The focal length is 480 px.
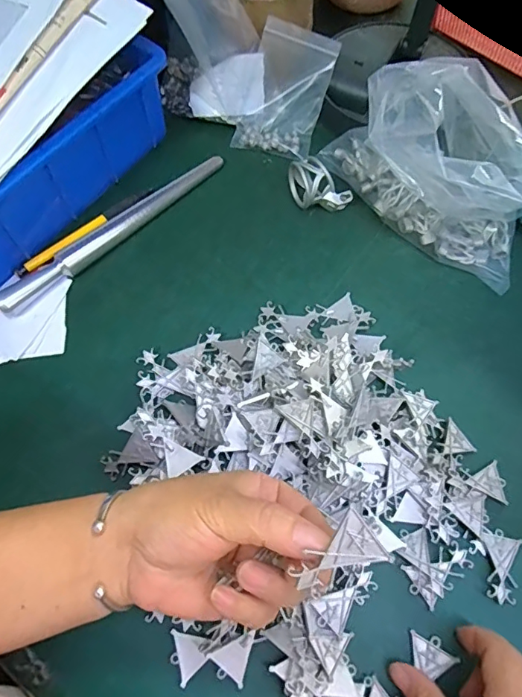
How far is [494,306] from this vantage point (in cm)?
40.6

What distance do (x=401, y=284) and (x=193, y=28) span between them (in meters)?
0.280

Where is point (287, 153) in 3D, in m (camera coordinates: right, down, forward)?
(0.026, -0.193, 0.471)

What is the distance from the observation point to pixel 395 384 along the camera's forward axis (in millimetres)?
370

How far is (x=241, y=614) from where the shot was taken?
228 millimetres

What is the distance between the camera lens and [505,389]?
372mm

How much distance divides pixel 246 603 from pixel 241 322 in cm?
21.9

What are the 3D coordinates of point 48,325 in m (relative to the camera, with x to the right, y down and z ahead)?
(-0.175, -0.019, 0.392)

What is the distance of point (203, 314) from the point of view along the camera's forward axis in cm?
39.7

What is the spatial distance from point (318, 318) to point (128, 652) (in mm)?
270

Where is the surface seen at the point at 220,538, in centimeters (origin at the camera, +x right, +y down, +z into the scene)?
(-1.9, 8.9, 22.3)

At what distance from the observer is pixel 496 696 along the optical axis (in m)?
0.237

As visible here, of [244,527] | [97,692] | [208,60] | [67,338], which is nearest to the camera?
[244,527]

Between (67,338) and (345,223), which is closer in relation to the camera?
(67,338)

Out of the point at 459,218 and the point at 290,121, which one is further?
the point at 290,121

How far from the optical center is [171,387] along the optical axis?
0.365 meters

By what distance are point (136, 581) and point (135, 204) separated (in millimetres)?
318

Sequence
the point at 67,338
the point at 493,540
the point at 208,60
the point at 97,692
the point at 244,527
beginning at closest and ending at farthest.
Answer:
1. the point at 244,527
2. the point at 97,692
3. the point at 493,540
4. the point at 67,338
5. the point at 208,60

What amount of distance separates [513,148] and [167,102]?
32.8cm

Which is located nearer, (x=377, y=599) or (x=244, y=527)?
(x=244, y=527)

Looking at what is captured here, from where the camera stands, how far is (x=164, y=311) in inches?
15.72

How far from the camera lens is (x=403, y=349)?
389 mm

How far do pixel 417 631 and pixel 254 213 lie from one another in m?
0.356
